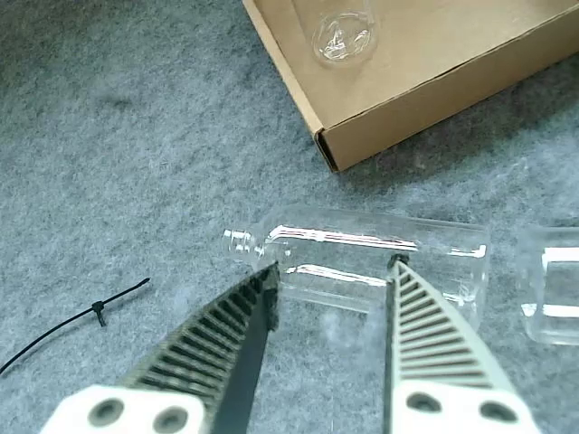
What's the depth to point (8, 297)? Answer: The depth is 253 millimetres.
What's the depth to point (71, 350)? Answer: The depth is 227 millimetres.
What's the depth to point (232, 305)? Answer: The depth is 112 millimetres.
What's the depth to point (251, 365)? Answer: The depth is 108 millimetres.
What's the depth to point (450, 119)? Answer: The depth is 200 millimetres.
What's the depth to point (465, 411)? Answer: The depth is 70 millimetres.
